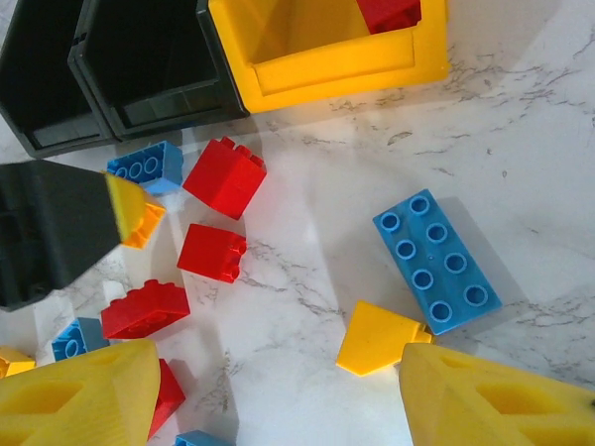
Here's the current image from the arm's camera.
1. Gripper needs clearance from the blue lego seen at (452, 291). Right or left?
left
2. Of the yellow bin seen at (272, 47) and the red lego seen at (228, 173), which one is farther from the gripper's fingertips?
the yellow bin
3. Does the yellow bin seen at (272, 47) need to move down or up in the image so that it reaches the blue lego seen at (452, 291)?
down
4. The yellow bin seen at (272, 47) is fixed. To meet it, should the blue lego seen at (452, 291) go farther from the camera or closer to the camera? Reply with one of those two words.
farther
